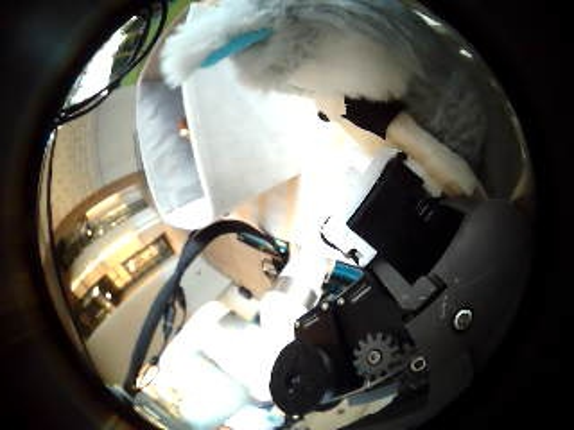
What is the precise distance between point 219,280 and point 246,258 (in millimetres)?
1690

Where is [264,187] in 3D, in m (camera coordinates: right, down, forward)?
(-0.023, -0.026, 0.141)

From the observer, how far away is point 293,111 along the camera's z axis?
7.00 inches

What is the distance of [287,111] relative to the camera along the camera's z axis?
181 mm

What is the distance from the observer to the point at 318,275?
0.897 ft

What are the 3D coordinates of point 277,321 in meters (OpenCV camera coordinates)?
(-0.015, 0.181, 0.184)

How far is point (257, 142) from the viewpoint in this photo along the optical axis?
0.129m

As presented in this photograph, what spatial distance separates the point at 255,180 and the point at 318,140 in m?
0.118

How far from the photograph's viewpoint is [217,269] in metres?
3.058

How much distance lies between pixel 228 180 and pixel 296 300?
223 mm

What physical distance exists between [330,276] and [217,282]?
11.420ft

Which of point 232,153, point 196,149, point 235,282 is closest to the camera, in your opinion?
point 196,149

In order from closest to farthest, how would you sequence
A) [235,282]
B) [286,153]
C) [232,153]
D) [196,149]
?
[196,149] → [232,153] → [286,153] → [235,282]

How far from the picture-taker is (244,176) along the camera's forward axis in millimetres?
116

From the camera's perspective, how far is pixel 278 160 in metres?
0.162

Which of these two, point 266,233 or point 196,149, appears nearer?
point 196,149

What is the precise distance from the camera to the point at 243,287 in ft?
9.090

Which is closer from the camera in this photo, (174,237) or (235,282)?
(235,282)

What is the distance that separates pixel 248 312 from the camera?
2.414 metres

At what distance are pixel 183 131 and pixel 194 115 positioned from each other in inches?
8.15

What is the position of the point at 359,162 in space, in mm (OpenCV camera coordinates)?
(101, -68, 168)

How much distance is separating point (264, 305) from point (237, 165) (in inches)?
9.11

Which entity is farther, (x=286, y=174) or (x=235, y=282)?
(x=235, y=282)
